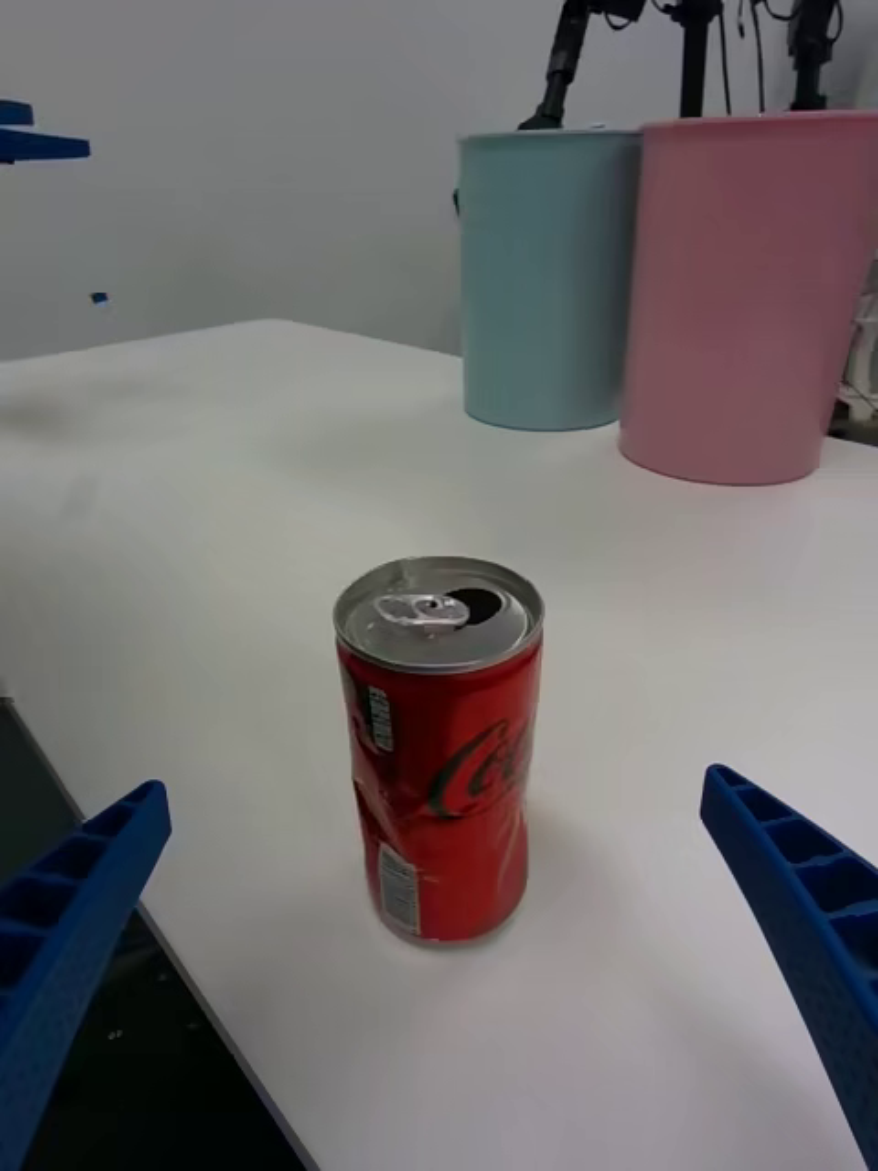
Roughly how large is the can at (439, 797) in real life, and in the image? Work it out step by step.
Actual span ≈ 11.2 cm
Opposite edges: (439, 557), (439, 945)
Apparent span = 945 − 557 = 388 px
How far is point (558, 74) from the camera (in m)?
0.951
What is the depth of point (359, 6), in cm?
154.4
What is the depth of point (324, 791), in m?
0.267
